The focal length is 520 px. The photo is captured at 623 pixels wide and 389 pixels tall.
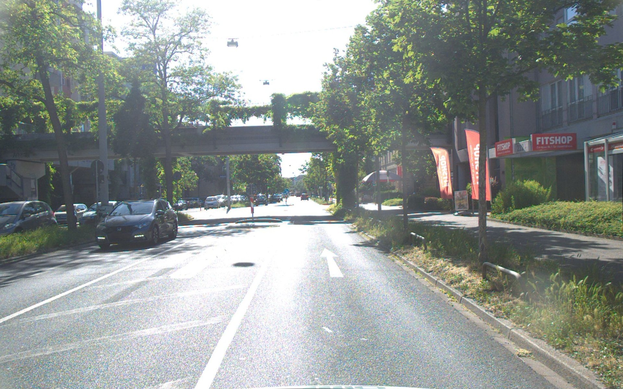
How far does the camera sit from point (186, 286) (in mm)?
8821

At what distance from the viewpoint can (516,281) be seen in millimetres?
6978

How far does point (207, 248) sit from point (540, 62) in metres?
9.77

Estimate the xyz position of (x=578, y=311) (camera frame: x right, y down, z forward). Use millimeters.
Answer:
(2792, 1223, 5596)

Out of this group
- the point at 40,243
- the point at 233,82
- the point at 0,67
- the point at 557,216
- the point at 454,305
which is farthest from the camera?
the point at 233,82

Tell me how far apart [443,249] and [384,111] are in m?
4.41

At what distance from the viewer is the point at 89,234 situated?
65.0ft

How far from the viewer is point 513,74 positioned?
9.31m

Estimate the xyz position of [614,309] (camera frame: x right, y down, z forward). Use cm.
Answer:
(302, 114, 532)

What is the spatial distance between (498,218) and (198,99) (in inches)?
850

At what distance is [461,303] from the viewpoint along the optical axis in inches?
288

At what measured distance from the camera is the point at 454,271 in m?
8.81

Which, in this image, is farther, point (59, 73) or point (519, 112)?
point (519, 112)

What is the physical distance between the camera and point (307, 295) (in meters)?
8.01

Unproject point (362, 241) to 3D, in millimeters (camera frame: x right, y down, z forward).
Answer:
(1432, 1504, 16458)

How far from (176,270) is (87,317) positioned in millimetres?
4057

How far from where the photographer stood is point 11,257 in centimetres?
1419

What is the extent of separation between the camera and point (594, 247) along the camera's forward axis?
10.9m

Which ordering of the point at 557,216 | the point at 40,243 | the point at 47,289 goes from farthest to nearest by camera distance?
the point at 40,243, the point at 557,216, the point at 47,289

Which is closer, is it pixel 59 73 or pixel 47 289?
pixel 47 289

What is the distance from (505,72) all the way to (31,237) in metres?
15.8

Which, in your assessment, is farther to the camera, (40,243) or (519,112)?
(519,112)

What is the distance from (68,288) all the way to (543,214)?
13098mm
